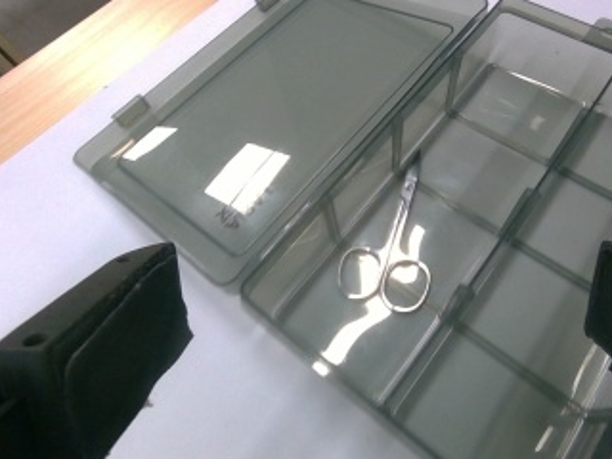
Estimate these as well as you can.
[request] Let me know the depth of the surface at (387, 427).
A. 12.2 inches B. 3.2 inches C. 6.3 inches
[reply] C. 6.3 inches
[request] Looking at this photo, what's the depth of the surface at (435, 205)?
A. 3.6 inches B. 7.7 inches C. 16.6 inches D. 1.7 inches
[reply] B. 7.7 inches
[request] So how far away from us is the surface at (345, 396) in this picture?
A. 13.2 inches B. 6.6 inches
[reply] B. 6.6 inches
[request] I'd like to know which is nearer the camera: the surface at (454, 142) or the surface at (308, 48).
A. the surface at (454, 142) B. the surface at (308, 48)
[reply] A. the surface at (454, 142)
[request] Say the depth of the surface at (238, 69).
A. 9.8 inches B. 18.5 inches C. 5.2 inches D. 2.8 inches
[reply] A. 9.8 inches
